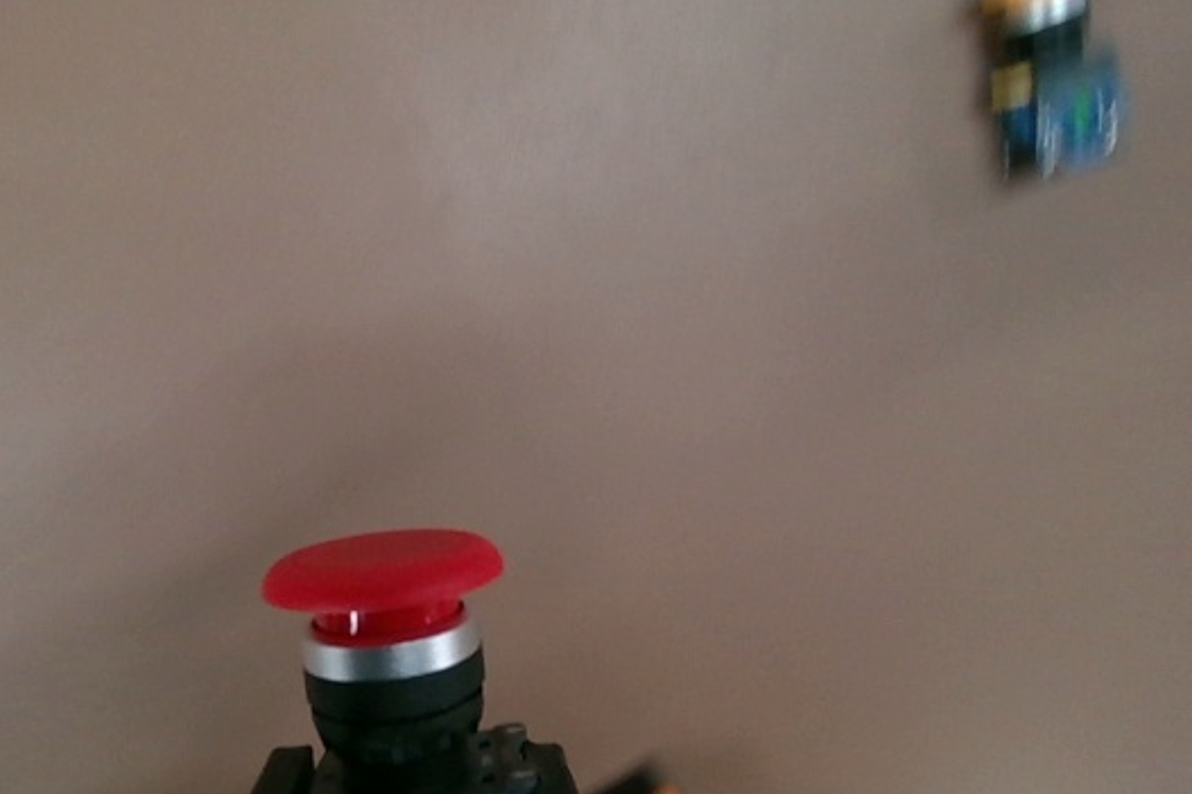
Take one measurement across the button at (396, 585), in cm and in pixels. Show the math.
Actual size ≈ 3.6 cm
Edge pixels: (276, 605), (500, 568)
Size in the image = √((500 - 276)² + (605 - 568)²) = 227 px
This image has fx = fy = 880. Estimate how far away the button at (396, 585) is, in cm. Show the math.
Depth = focal length · actual size / size in the image = 880 · 3.6 / 227 = 14.0 cm
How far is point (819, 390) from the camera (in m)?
0.392
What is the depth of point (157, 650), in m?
0.414
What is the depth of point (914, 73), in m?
0.359
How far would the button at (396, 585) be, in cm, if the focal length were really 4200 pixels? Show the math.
Depth = focal length · actual size / size in the image = 4200 · 3.6 / 227 = 66.6 cm
